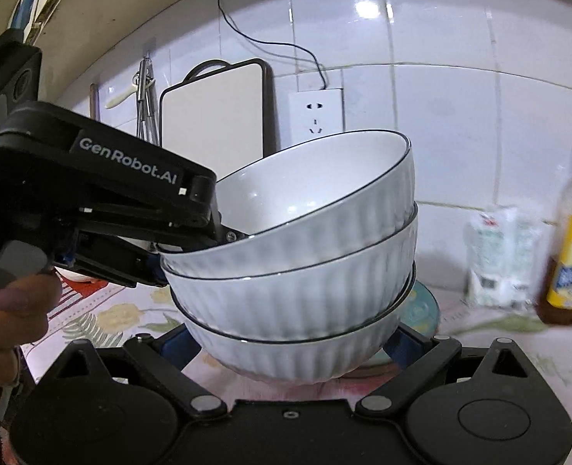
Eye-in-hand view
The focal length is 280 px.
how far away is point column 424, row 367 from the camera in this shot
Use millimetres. approx. 66 millimeters
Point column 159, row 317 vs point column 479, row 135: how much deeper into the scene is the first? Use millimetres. approx. 76 millimeters
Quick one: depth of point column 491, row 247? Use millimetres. approx. 313 millimeters
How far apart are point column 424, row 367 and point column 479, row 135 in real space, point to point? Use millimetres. approx. 373 millimeters
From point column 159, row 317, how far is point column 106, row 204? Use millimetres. approx. 354 millimeters
